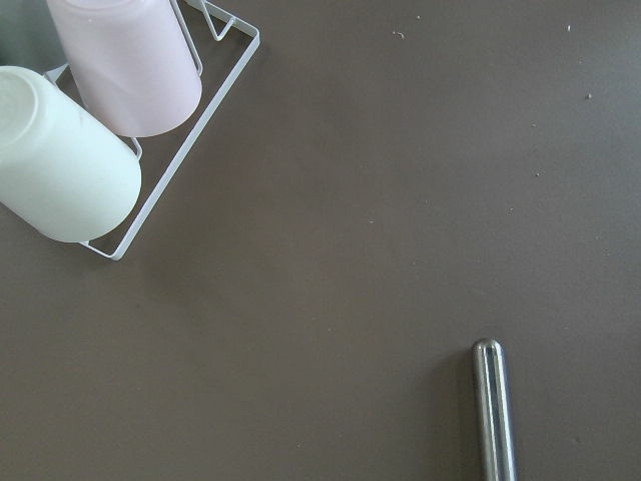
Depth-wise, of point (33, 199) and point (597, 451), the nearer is point (33, 199).
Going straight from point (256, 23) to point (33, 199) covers 263 mm.
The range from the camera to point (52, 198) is 250 mm.
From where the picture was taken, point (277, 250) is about 380 mm away.
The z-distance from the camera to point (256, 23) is 419 mm.
